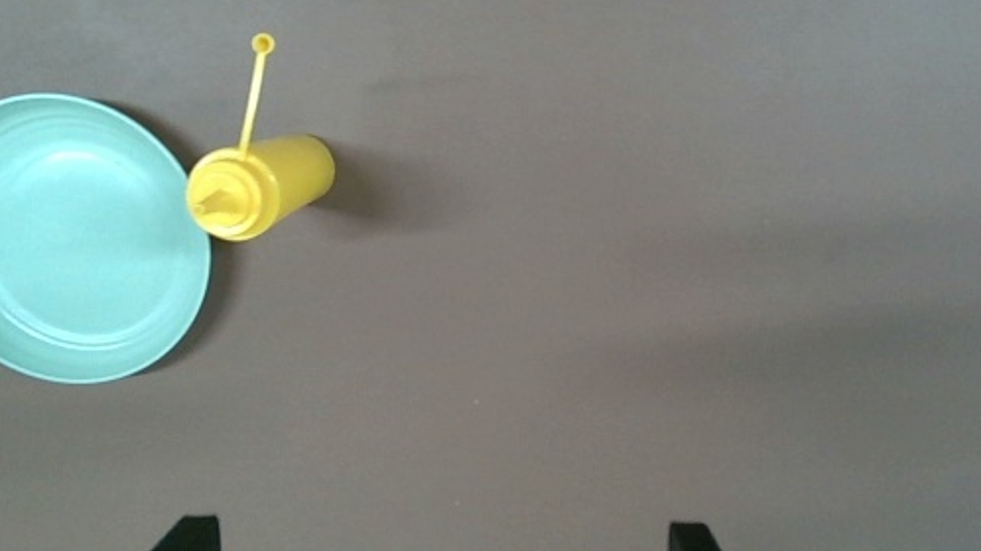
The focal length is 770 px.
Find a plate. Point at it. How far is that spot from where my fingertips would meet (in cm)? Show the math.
Where the fingertips would meet: at (451, 538), depth ≈ 16.4 cm
Plate: at (65, 256), depth ≈ 53.1 cm
Forward = object depth - fingertip depth = 53.1 - 16.4 = 36.7 cm
Right of the fingertips ≈ -29.4 cm
Down from the fingertips ≈ -6.3 cm
Total distance = √(forward² + right² + down²) = √(36.7² + (-29.4)² + (-6.3)²) = 47.4 cm
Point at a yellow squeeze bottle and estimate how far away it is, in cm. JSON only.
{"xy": [245, 187], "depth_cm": 38.1}
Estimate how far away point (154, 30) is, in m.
0.50
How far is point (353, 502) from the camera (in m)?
0.58
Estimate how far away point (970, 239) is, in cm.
53.6
